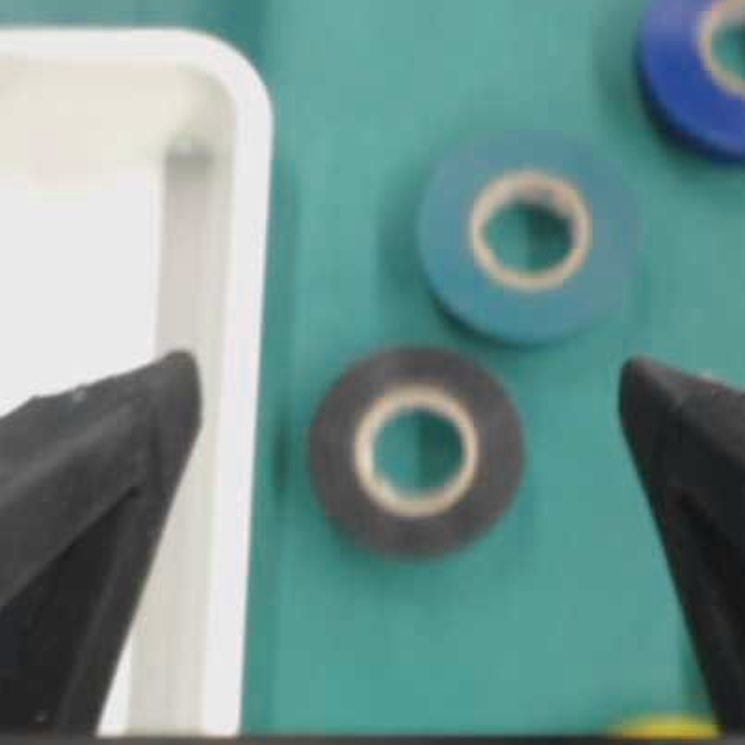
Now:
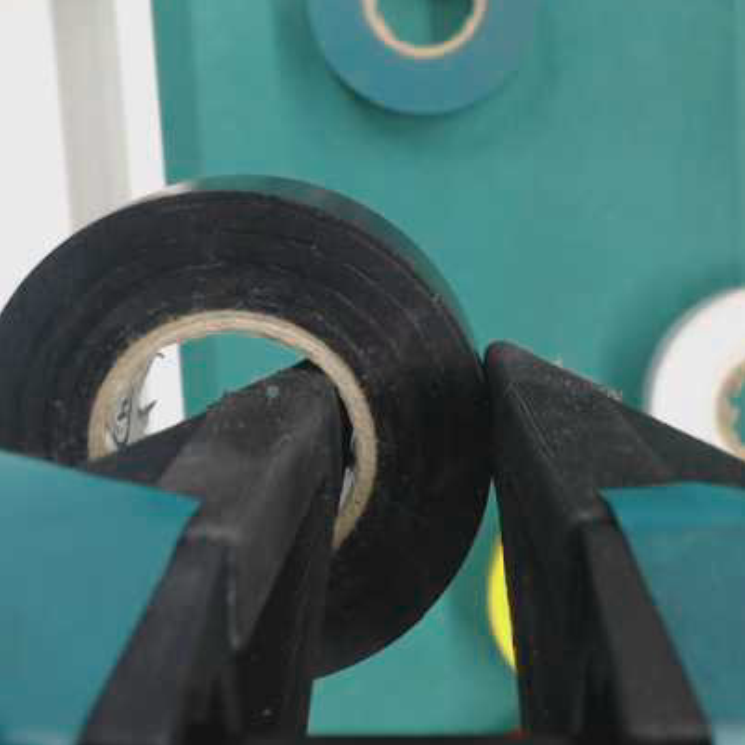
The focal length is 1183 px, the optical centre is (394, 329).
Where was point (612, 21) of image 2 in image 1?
[706, 272]
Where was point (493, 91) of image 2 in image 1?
[587, 329]
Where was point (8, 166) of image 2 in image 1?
[99, 361]
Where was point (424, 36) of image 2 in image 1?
[526, 268]
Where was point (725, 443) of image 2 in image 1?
out of view
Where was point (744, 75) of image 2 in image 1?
out of view
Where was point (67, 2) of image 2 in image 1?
[180, 212]
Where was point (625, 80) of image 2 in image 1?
[718, 329]
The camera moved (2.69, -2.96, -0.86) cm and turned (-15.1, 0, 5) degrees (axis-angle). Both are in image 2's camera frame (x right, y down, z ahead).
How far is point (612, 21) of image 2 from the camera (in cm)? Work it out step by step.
In image 1: (706, 272)
Lens distortion: small
Corrected for the turn = (706, 272) rotated by (15.1, 0, -5) degrees = (702, -81)
Shift in y = -81 - 21 = -102 px
Pixels from centre = -81 - 329 = -410 px
Depth = (focal length · move down - pixels from centre · move ahead) / shift = (1183 · (-2.96) - (-410) · (-0.86)) / (-102) = (-3501.68 - 352.6) / (-102) = -3854.28 / (-102) = 37.8 cm
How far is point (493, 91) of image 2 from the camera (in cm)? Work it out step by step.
In image 1: (587, 329)
Lens distortion: small
Corrected for the turn = (587, 329) rotated by (15.1, 0, -5) degrees = (579, -8)
Shift in y = -8 - 91 = -99 px
Pixels from centre = -8 - 329 = -337 px
Depth = (focal length · move down - pixels from centre · move ahead) / shift = (1183 · (-2.96) - (-337) · (-0.86)) / (-99) = (-3501.68 - 289.82) / (-99) = -3791.5 / (-99) = 38.3 cm
